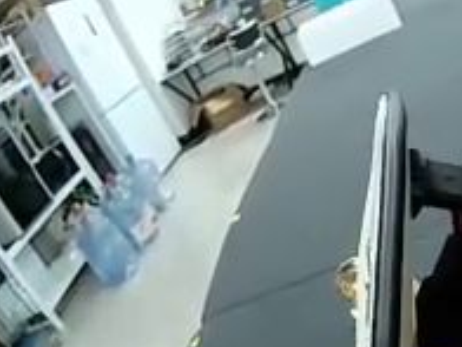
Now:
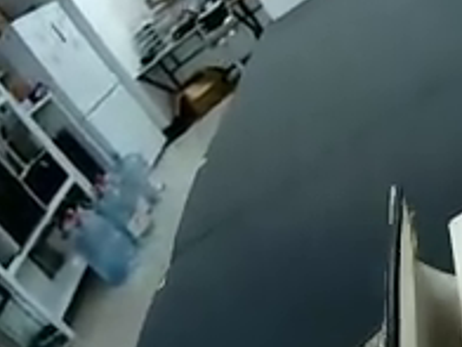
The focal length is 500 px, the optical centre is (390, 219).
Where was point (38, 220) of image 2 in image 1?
[44, 208]
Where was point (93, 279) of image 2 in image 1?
[89, 276]
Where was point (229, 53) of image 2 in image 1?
[255, 73]
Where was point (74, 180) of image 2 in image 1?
[84, 175]
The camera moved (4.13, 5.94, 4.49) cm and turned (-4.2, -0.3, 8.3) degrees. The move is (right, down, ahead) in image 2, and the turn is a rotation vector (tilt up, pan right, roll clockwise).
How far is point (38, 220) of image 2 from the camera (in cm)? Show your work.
Same point in image 1: (44, 208)
Lens distortion: too large to triangulate
Depth by eye ~ 300.2 cm
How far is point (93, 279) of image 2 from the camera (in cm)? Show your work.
Same point in image 1: (89, 276)
Lens distortion: too large to triangulate
Depth by eye ~ 329.3 cm
